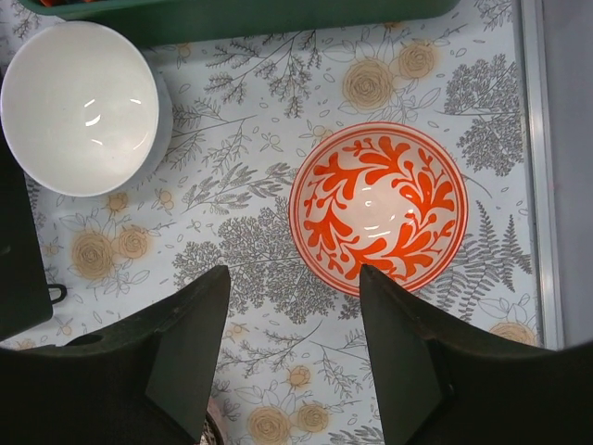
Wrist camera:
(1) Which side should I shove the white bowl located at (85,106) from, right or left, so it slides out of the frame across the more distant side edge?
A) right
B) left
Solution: B
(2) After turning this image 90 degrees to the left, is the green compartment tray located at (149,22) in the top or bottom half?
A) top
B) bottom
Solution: B
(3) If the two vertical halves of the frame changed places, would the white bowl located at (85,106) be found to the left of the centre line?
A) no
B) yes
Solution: A
